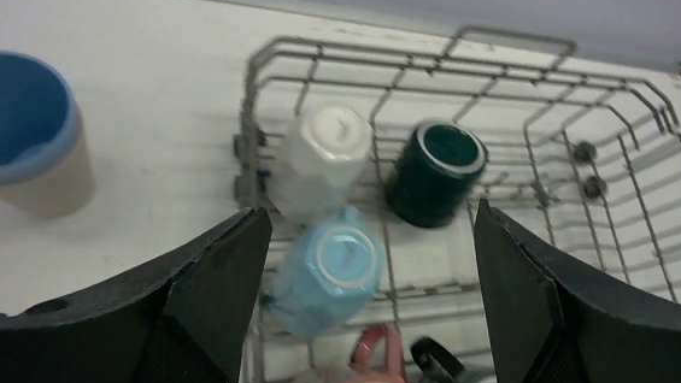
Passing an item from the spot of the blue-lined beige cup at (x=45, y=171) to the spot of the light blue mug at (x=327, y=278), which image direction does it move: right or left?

right

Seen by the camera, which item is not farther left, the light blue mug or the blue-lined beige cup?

the light blue mug

